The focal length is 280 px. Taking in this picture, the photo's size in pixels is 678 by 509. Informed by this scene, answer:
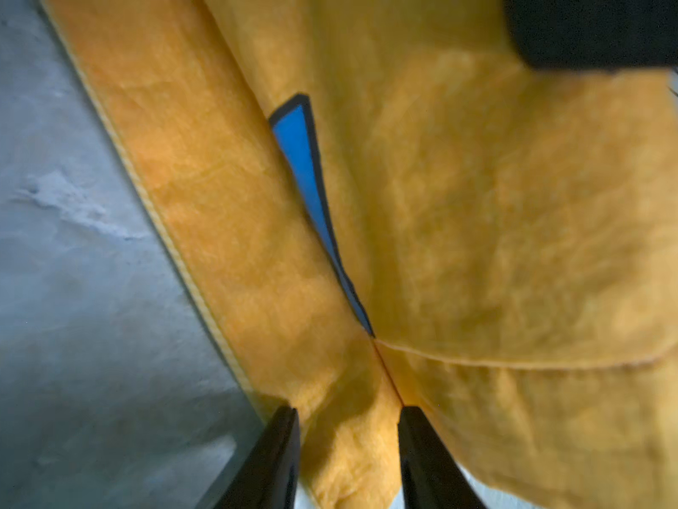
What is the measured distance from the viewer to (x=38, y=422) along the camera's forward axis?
71mm

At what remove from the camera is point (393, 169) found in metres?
0.064

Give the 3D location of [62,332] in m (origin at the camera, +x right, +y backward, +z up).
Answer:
(-0.070, -0.075, -0.019)

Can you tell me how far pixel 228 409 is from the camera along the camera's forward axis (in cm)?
9.2

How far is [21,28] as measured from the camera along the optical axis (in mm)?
77

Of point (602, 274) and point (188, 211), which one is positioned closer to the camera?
point (602, 274)

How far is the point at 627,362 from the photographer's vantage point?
2.00 inches

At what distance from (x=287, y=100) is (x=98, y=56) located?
5.4 centimetres

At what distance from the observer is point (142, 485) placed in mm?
79

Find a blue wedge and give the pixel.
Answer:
(302,184)

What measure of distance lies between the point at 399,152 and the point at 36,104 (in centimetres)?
9.4

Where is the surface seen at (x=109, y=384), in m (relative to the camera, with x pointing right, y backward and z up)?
(-0.061, -0.078, -0.032)

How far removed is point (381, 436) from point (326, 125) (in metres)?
0.109

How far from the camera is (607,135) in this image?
0.147 ft

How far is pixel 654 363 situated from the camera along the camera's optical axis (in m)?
0.050

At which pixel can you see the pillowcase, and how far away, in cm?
[497,219], 5.4 cm

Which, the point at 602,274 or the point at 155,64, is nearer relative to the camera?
the point at 602,274

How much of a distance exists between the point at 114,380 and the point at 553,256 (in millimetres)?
108

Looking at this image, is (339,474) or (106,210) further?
(339,474)
